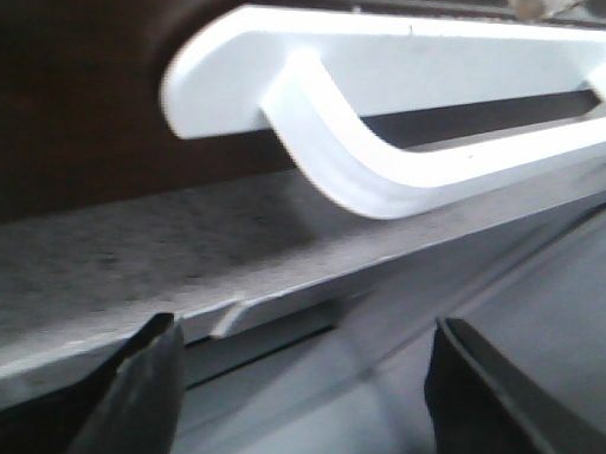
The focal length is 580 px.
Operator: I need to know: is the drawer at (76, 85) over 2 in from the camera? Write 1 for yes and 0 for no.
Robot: 1
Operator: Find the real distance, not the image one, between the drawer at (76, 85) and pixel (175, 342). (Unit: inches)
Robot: 1.8 in
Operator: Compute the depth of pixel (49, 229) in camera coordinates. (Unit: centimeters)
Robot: 24.1 cm
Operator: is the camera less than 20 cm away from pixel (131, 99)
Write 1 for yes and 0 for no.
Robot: 1
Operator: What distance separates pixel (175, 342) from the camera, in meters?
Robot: 0.101 m
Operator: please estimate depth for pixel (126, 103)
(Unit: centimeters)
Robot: 9.6 cm
